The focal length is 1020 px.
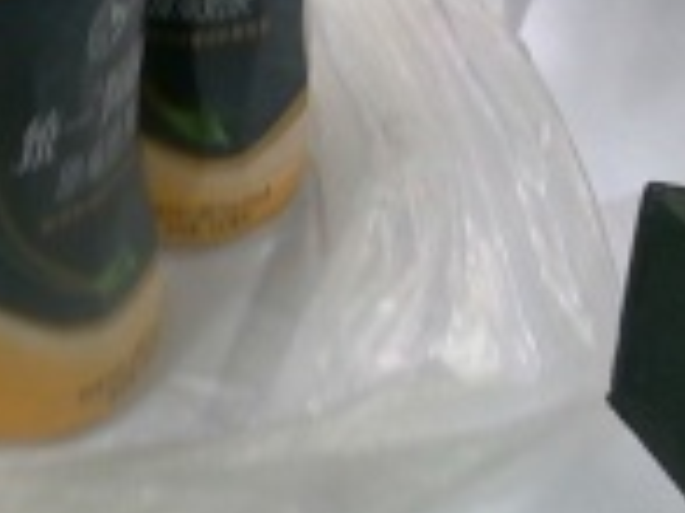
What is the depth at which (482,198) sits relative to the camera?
0.262 meters

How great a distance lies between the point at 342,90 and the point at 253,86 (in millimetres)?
72

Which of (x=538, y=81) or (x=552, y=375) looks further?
(x=538, y=81)

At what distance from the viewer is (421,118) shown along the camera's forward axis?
0.277m

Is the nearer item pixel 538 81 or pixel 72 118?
pixel 72 118

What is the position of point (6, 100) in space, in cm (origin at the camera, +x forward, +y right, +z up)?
(13.6, -4.7, 2.2)

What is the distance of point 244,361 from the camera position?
0.724 feet

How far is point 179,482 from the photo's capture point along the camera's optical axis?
0.200m

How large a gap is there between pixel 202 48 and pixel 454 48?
0.119 metres

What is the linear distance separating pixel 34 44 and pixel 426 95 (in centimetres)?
16.6

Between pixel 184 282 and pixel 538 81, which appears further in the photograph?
pixel 538 81

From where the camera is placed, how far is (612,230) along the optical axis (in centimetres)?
26.1

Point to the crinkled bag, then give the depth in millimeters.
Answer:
(403, 319), 235 millimeters

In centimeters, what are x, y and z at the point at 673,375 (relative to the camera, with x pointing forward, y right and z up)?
(9.9, 2.9, -1.0)

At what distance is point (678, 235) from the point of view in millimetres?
97

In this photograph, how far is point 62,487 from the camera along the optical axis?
7.63 inches

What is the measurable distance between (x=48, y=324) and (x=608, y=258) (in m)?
0.138

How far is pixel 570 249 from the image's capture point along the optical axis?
255 mm
